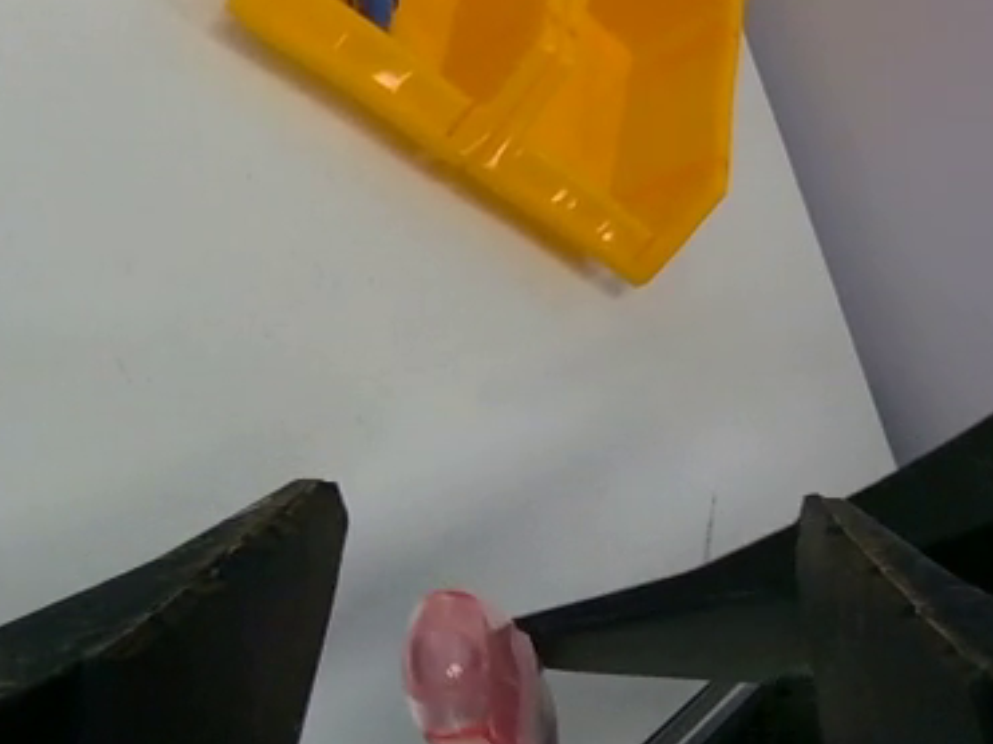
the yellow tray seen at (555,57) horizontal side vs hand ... left
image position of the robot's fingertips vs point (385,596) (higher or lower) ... higher
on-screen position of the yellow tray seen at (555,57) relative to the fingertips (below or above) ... above
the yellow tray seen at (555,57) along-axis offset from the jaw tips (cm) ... 32
